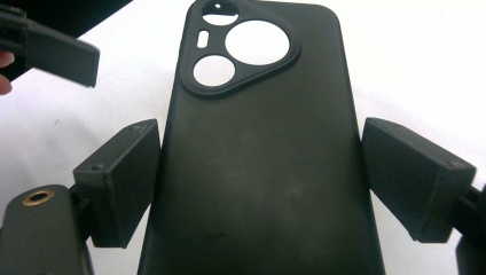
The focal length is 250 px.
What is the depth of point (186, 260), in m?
0.072
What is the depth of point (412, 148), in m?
0.071
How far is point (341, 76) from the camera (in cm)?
9.8
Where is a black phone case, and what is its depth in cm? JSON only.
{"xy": [261, 210], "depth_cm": 7.7}
